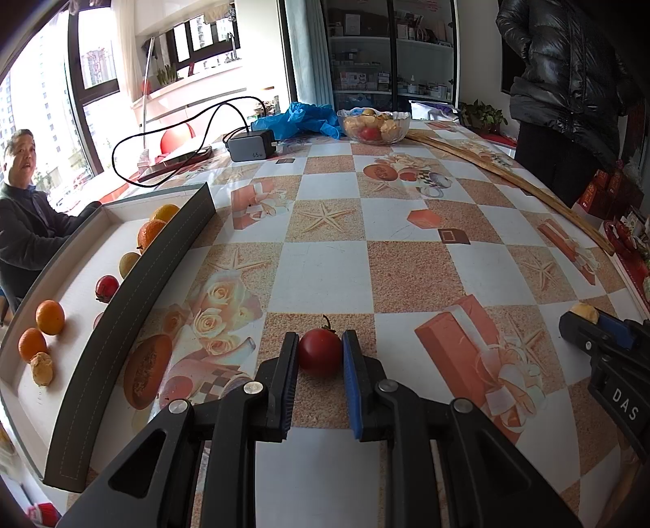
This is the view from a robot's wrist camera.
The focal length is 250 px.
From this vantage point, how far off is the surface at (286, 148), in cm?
36.3
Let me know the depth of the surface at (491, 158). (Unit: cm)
30.9
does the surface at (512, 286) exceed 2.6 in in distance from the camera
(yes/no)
yes
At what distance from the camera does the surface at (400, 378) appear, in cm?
11.1
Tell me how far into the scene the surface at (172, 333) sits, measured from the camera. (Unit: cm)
13.7
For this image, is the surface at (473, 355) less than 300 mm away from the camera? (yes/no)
yes
